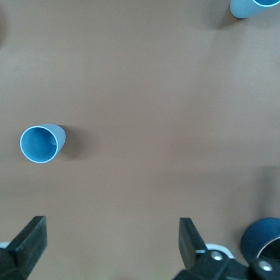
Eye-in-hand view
farther object (the duskier blue cup at (41, 144) | the point at (224, 186)): point at (224, 186)
measured distance the duskier blue cup at (41, 144) to the point at (140, 66) (cm): 29.7
which farther the point at (35, 225) or the point at (255, 39): point at (255, 39)
camera depth of the point at (3, 160) (cm): 56.1
